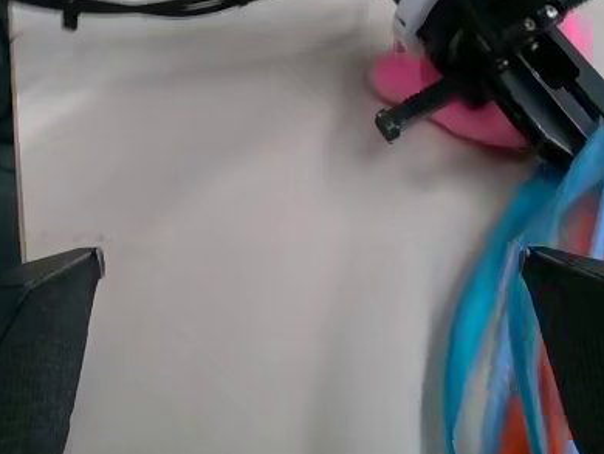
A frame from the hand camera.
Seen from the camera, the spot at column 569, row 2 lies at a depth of 23.5 centimeters.
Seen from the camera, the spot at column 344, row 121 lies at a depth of 30.3 centimeters.
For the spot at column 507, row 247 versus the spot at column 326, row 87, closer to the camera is the spot at column 507, row 247.
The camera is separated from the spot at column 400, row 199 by 27.1 centimeters.
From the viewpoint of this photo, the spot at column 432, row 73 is 29.0 centimeters away.
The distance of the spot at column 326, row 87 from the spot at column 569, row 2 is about 12.2 centimeters.
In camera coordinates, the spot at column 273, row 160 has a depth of 28.6 centimeters.
